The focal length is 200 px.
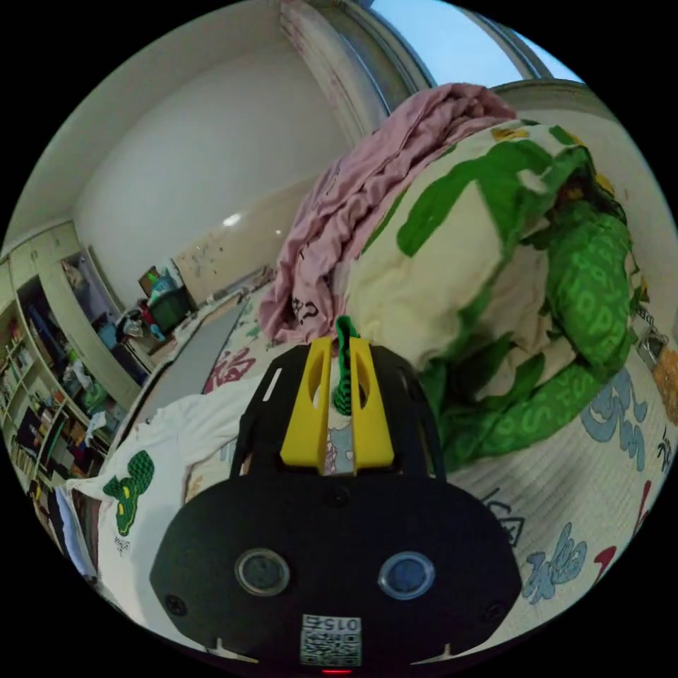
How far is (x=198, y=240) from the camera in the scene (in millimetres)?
2292

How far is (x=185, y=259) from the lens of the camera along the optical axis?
2.370 m

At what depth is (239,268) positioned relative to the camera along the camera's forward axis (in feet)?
8.572

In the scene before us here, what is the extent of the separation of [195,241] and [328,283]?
2900mm

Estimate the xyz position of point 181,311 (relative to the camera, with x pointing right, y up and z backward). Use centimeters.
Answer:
(-235.7, 50.7, -247.9)

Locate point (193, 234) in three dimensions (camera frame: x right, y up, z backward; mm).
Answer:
(-2163, 1677, -2286)

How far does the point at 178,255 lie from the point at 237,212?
1151 millimetres

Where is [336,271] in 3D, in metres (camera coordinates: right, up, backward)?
(0.002, 0.258, -0.674)

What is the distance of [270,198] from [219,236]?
2.990 ft

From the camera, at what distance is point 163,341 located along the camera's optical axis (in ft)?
7.700

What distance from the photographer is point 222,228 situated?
229.8cm

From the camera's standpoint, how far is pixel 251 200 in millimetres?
2246

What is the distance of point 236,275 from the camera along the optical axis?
2.649m

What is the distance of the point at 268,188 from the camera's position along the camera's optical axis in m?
2.212

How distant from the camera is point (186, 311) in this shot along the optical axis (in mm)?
2571
